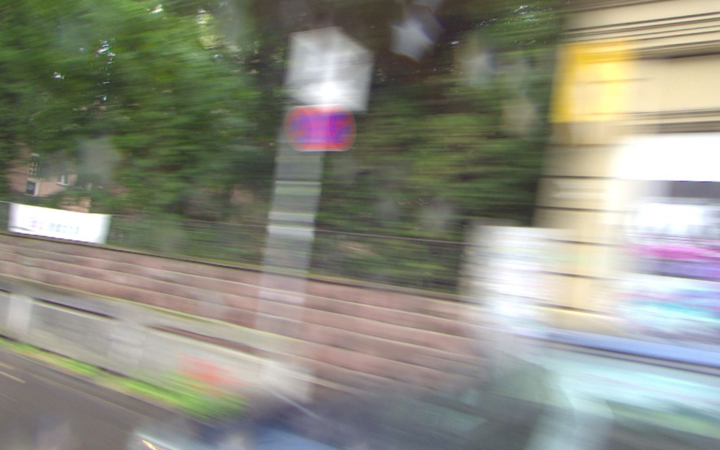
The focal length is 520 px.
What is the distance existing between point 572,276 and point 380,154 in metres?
2.89

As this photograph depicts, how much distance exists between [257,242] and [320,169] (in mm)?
1467

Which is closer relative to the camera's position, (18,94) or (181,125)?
(181,125)

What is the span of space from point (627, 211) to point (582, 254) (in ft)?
2.12

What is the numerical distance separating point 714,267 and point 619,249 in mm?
804

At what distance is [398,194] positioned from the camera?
7196 millimetres

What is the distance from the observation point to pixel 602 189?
527 cm

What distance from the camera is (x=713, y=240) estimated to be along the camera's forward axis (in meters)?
4.98

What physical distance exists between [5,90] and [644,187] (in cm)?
1257

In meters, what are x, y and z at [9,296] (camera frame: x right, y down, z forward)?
(-4.60, 0.90, 6.69)

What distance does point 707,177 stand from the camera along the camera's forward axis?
16.8 feet

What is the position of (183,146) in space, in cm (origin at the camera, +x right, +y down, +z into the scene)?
(-306, -128, 911)

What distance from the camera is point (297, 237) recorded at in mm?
7499

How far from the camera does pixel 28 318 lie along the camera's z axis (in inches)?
252

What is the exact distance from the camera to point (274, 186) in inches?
312

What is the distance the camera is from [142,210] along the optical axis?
967 centimetres

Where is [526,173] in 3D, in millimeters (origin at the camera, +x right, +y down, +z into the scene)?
(1930, -557, 6253)

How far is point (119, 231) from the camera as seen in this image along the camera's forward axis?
31.1 feet

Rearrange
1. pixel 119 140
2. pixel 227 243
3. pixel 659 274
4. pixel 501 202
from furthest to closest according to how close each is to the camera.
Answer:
pixel 119 140 > pixel 227 243 > pixel 501 202 > pixel 659 274

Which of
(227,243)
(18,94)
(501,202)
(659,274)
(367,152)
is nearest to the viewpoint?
(659,274)

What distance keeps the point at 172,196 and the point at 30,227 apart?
401 centimetres

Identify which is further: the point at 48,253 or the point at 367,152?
the point at 48,253

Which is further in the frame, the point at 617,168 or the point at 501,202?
the point at 501,202
